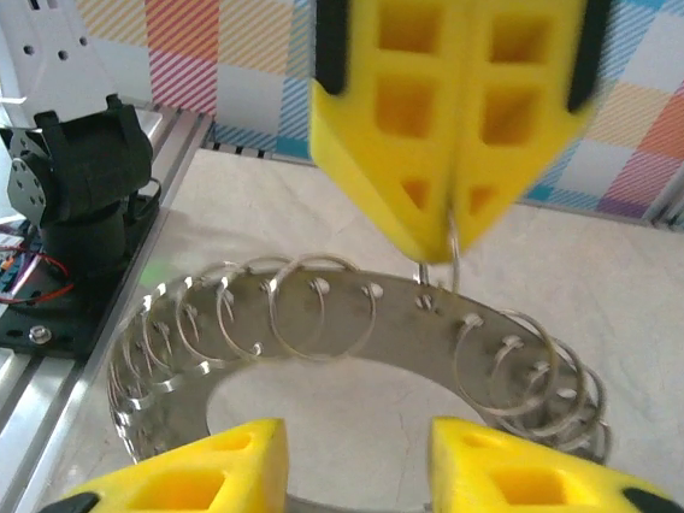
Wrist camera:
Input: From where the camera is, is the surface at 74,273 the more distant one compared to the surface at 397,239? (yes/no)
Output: Yes
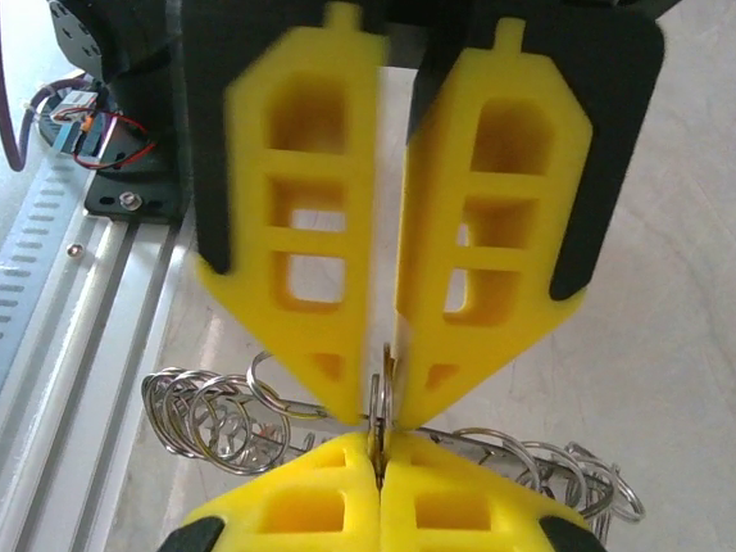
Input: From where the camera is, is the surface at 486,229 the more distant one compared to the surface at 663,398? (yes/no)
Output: No
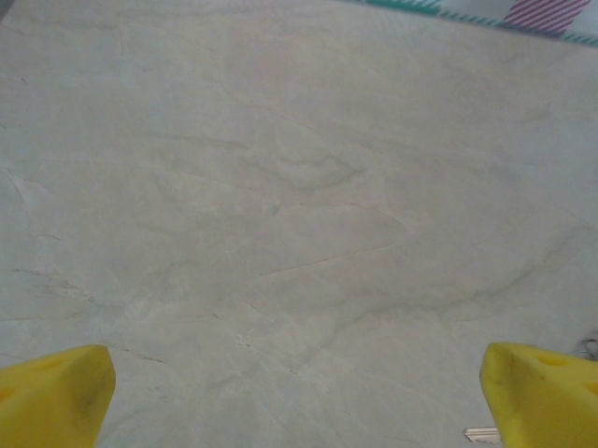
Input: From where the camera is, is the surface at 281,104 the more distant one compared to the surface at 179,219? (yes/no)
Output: Yes
